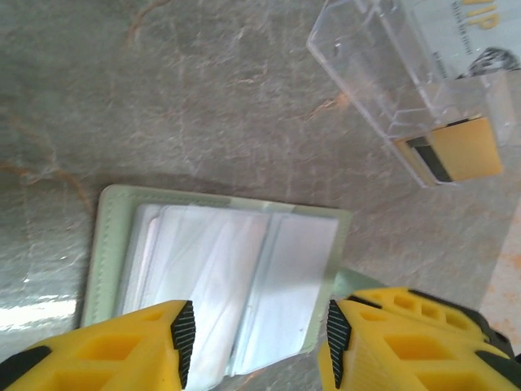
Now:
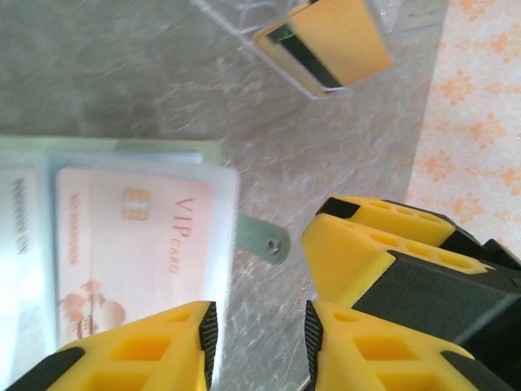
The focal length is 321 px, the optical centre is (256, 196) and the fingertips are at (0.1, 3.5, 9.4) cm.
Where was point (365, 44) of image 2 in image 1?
[483, 157]
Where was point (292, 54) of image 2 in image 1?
[421, 156]
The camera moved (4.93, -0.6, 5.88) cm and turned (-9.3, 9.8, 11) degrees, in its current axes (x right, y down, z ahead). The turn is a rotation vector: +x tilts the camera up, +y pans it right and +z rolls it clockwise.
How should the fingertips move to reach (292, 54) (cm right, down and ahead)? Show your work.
Match in image 1: (421, 156)
Lens distortion: small
Corrected for the turn = (421, 156) rotated by (9.3, -9.8, -11) degrees = (347, 81)
Parallax in x = 347 - 292 = 55 px
Pixels from centre = 347 - 256 = 91 px
Depth = (focal length * move right - pixels from centre * move ahead) / parallax = (321 * 4.93 - 91 * 5.88) / 55 = (1582.53 - 535.08) / 55 = 1047.45 / 55 = 19.0 cm
Right of the camera = (x - centre x) * depth / focal length = (292 - 256) * 19.0 / 321 = 2.1 cm
Down from the camera = (y - centre y) * depth / focal length = (54 - 196) * 19.0 / 321 = -8.4 cm
Offset = (right, down, depth) - fingertips = (2.1, -8.4, 19.0) - (0.1, 3.5, 9.4) = (2.0, -11.9, 9.6) cm
Between the fingers? no
